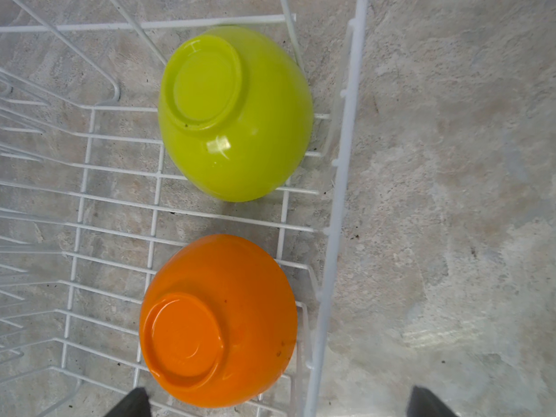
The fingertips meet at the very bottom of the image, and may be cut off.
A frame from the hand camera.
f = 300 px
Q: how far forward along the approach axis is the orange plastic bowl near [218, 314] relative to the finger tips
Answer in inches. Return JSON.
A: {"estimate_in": 2.9}
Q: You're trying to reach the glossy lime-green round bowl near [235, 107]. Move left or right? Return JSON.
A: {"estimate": "left"}
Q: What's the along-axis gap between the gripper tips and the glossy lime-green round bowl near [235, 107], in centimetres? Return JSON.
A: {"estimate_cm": 11.7}
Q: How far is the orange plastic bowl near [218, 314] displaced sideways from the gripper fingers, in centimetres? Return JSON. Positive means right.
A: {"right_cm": -3.4}
